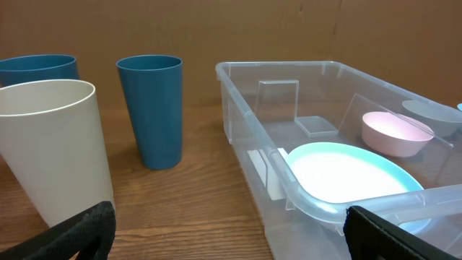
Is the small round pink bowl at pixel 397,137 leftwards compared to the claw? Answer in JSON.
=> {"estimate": false}
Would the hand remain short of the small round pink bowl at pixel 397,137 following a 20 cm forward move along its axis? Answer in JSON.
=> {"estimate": true}
